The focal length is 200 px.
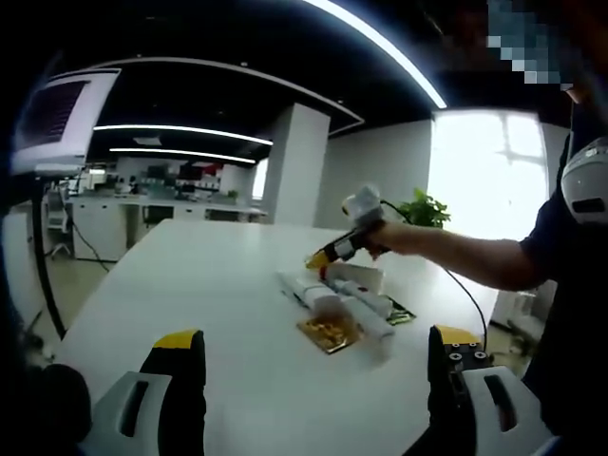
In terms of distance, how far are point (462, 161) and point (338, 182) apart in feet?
7.82

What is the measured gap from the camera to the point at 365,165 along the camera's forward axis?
3.29 metres

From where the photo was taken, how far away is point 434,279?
0.51 meters

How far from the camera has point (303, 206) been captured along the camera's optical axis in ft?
11.31

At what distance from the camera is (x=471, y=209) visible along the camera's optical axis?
6.119 feet

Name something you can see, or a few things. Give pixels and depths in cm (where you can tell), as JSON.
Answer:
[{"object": "stand", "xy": [39, 223]}, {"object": "white bottle", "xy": [369, 322], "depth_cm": 20.8}, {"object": "potted plant", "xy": [423, 211], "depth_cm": 106.9}, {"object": "flat green packet", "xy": [401, 316], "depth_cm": 27.2}, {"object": "white table", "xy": [190, 275], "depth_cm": 30.2}]

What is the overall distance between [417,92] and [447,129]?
0.67 meters

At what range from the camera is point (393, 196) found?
2.83m

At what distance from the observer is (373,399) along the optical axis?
0.13 meters

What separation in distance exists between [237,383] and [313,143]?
3.54 metres

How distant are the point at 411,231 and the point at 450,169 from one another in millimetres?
2543

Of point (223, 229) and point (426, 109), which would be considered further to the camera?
point (426, 109)

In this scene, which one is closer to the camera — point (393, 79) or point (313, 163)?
point (393, 79)

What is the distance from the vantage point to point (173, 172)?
3934 mm

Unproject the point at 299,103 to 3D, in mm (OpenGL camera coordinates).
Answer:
(-227, 2303, -2860)

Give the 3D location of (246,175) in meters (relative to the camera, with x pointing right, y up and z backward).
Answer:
(-1.767, 1.679, -4.963)

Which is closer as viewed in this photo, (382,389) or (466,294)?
(382,389)

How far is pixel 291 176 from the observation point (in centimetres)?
316.3
